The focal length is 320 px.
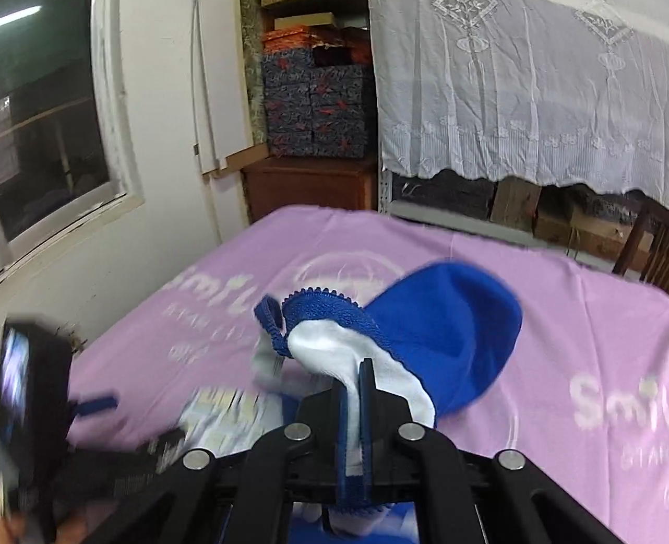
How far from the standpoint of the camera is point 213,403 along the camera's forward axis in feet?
0.949

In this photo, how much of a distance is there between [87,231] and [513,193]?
156.5 cm

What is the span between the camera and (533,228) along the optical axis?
101.3 centimetres

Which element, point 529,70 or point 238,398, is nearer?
point 238,398

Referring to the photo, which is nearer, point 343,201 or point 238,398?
point 238,398

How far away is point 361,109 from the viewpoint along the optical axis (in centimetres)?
118.4

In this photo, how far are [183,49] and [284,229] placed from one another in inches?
40.74

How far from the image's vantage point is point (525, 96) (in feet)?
2.352

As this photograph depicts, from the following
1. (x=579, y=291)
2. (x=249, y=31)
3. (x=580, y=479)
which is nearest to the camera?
(x=580, y=479)

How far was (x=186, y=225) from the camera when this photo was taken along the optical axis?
128.3 centimetres

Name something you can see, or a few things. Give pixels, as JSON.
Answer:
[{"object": "jacket", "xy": [439, 324]}]

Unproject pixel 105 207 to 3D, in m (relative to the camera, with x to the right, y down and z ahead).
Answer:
(-0.897, -0.263, 0.992)

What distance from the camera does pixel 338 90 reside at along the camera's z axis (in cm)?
118.0

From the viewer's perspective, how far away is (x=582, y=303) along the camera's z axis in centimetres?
38.3

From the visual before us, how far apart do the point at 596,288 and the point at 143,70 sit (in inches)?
58.80

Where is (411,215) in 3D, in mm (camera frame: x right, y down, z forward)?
(313, -231, 1260)

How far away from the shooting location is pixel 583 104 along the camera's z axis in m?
0.632

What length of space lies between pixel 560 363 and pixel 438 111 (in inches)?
33.20
